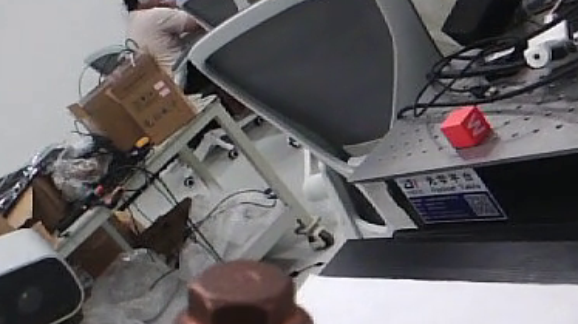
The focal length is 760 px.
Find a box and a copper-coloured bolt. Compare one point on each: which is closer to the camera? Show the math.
Box: at (135, 104), depth ≈ 235.6 cm
Copper-coloured bolt: at (241, 320), depth ≈ 10.1 cm
Comparison: 10.1 < 235.6
Answer: copper-coloured bolt
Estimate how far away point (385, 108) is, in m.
1.280
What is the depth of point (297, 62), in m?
1.258
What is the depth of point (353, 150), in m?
1.395
